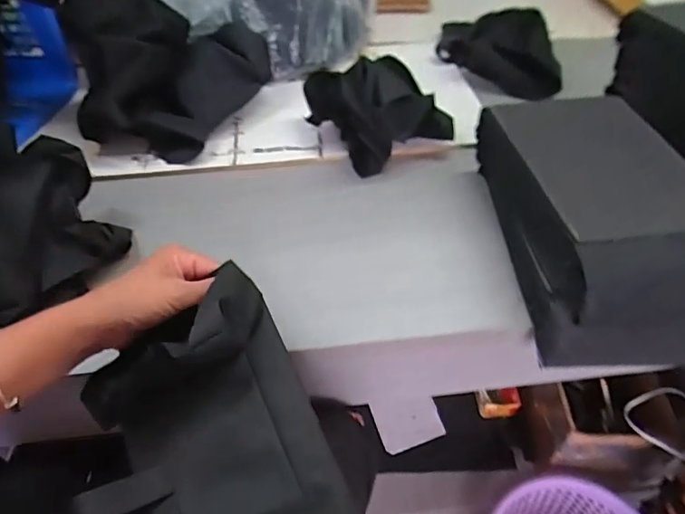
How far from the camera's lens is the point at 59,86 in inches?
29.31

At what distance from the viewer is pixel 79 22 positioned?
26.05 inches

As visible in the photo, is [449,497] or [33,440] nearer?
[33,440]

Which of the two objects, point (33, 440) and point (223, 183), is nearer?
point (33, 440)

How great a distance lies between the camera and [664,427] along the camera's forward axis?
82.5 centimetres

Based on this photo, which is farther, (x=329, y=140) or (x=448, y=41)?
(x=448, y=41)

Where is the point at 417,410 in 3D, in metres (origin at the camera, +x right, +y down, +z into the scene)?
(0.139, 0.285, 0.952)

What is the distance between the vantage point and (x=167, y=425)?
1.281 ft

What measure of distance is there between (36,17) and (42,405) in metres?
0.504

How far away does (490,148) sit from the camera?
0.594 metres

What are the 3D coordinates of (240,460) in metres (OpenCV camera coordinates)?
(-0.075, 0.151, 0.379)

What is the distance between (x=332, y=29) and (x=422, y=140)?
28.3 cm

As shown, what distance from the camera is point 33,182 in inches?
19.83

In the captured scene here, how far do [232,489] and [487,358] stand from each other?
29.0cm

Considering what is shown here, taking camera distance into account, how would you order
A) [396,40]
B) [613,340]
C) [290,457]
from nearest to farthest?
[290,457], [613,340], [396,40]

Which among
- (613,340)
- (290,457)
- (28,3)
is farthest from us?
(28,3)

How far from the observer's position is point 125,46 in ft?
2.039

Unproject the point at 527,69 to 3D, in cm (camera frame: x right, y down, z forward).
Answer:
(28.4, -28.8, 78.6)

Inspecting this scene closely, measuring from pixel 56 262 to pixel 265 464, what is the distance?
0.949ft

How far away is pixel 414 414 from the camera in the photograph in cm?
95.1

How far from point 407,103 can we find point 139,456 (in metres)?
0.446

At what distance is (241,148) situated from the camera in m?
0.679

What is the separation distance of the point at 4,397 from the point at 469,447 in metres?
0.790
